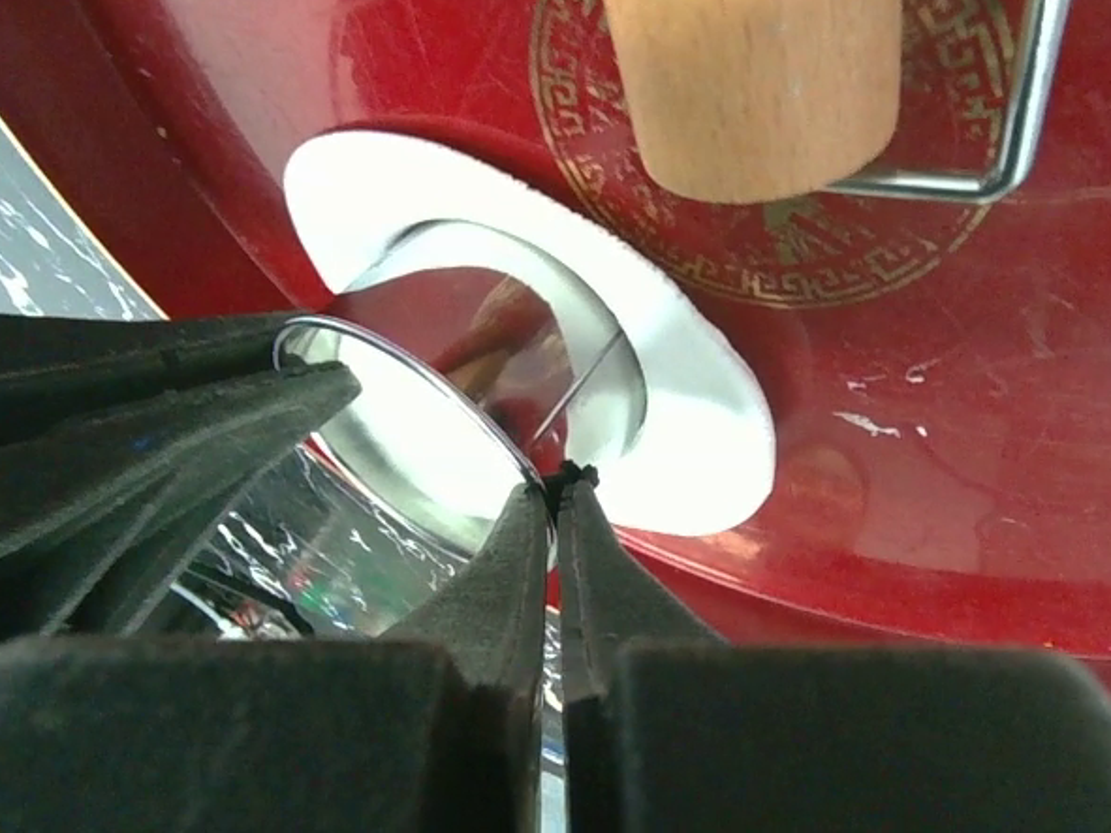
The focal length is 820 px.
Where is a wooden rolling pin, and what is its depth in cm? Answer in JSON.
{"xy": [756, 14], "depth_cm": 7.5}
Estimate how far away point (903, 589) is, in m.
0.18
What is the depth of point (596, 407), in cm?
15.3
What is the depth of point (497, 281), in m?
0.15
